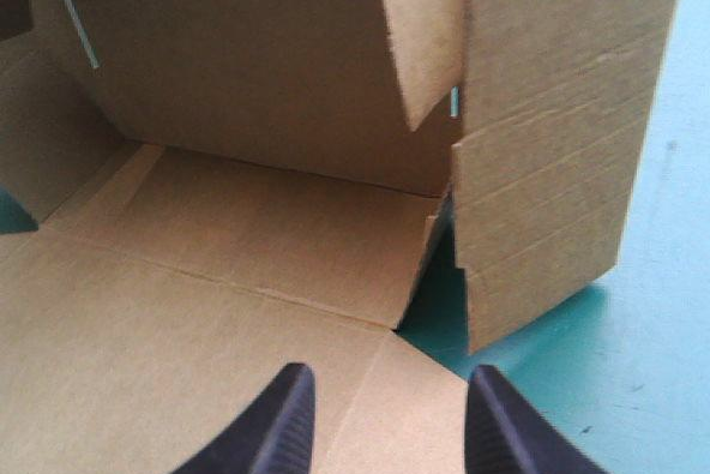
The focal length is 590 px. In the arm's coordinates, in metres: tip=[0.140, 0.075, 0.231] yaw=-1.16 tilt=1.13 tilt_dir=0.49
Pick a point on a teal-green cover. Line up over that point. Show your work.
Teal-green cover: pixel (696, 292)
Spot straight below the gripper: below the picture
Gap right in the picture ≈ 0.141 m
Gap up in the picture ≈ 0.141 m
Picture right, in the arm's axes = (cos(yaw), sin(yaw)) = (cos(-1.16), sin(-1.16)) = (0.399, -0.917)
Picture up, in the arm's axes = (-sin(yaw), cos(yaw)) = (0.917, 0.399)
Move = gap right × picture right + gap up × picture up = 0.141 × (0.399, -0.917) + 0.141 × (0.917, 0.399) = (0.186, -0.073) m
Target = tip + move = (0.140, 0.075) + (0.186, -0.073) = (0.326, 0.002) m
Length of the move = √(0.186² + (-0.073)²) = 0.200 m
Already lined up (within 0.02 m)? 0.200 ≥ 0.02, so no
